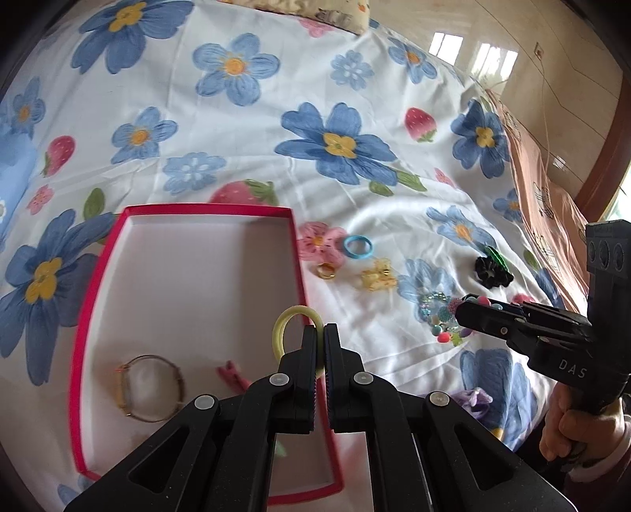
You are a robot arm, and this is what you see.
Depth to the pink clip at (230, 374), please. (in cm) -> 17.3
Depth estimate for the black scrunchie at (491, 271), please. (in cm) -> 34.3
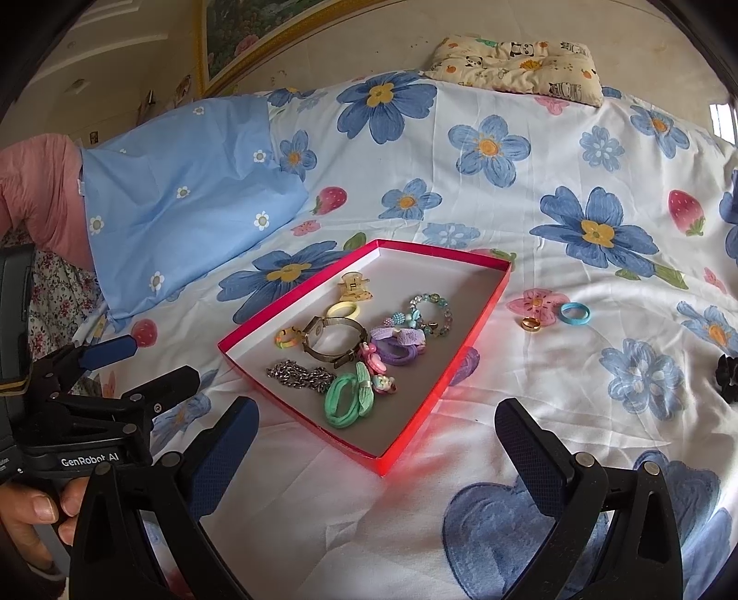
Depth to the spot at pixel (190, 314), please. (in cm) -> 41.4
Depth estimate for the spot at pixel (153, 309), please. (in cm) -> 44.8
